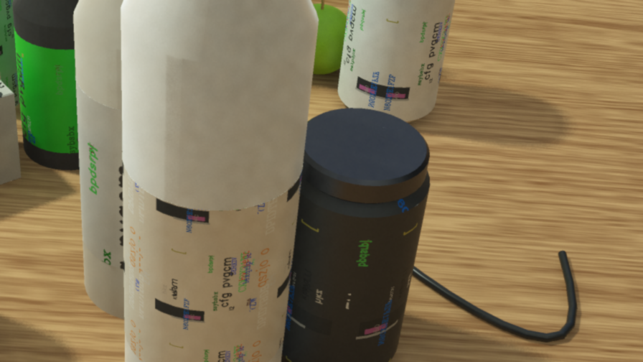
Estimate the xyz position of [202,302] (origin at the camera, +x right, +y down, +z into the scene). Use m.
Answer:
(-0.058, 0.059, 0.526)

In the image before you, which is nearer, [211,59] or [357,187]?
[211,59]

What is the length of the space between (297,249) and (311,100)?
0.997 ft

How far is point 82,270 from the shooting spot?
67.9 cm

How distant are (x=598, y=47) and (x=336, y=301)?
510mm

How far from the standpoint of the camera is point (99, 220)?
611 millimetres

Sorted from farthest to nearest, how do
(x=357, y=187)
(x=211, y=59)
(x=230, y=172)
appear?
(x=357, y=187) → (x=230, y=172) → (x=211, y=59)

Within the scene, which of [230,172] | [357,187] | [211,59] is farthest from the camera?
[357,187]

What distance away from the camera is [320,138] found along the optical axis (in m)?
0.565

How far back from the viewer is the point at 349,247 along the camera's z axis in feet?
1.836

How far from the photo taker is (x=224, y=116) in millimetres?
462

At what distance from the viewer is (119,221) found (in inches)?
23.76

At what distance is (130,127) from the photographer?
489mm

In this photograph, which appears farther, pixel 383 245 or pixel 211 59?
pixel 383 245

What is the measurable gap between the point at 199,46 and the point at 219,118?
0.034 m

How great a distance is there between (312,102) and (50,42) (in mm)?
238

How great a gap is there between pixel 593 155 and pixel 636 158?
1.37 inches

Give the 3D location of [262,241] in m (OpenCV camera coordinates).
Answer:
(-0.028, 0.029, 0.515)

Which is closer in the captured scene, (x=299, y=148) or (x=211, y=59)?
(x=211, y=59)

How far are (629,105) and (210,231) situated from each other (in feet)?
1.713

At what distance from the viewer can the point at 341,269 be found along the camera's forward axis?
1.866ft

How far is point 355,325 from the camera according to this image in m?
0.593

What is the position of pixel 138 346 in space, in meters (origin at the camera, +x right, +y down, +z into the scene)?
(-0.096, 0.087, 0.564)
